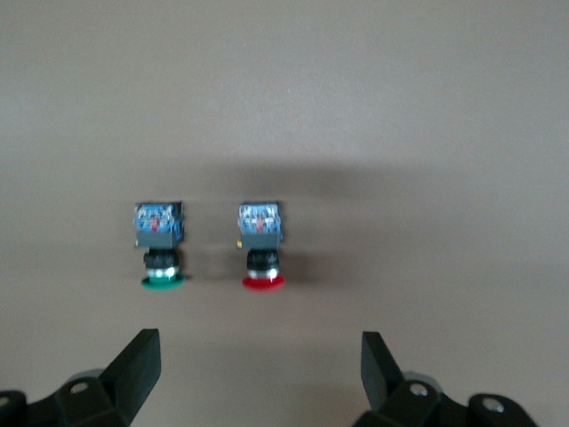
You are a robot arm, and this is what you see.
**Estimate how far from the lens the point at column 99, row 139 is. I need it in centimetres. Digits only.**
31.5

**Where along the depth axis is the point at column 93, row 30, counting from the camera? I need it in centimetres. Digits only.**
29.6

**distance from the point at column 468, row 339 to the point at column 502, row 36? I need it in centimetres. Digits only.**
27.6

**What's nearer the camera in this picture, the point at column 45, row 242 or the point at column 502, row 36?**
point at column 502, row 36

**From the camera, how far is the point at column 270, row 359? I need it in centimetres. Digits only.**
35.2

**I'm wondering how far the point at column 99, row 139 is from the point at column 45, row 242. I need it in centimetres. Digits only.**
12.0

